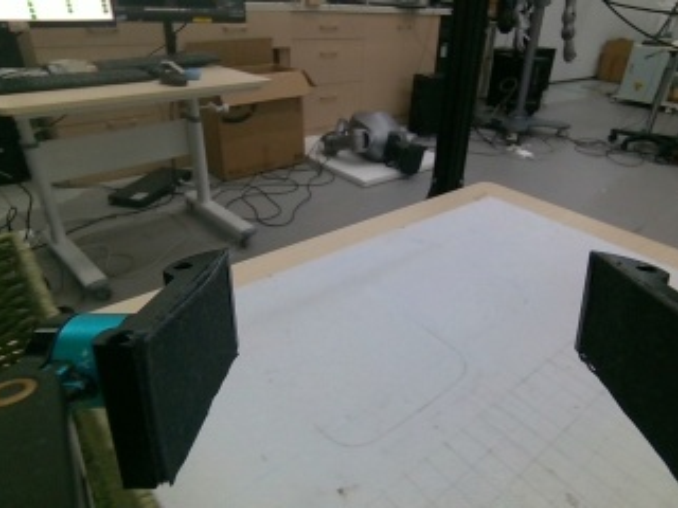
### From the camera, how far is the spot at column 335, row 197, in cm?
Maybe 231.7 cm.

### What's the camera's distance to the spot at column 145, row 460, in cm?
About 6.8 cm from the camera.

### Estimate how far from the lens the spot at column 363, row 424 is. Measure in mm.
It's 336 mm away.

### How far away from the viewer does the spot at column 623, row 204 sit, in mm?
It's 2331 mm away.

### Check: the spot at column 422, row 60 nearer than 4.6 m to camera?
yes

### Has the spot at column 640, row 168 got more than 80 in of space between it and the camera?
yes

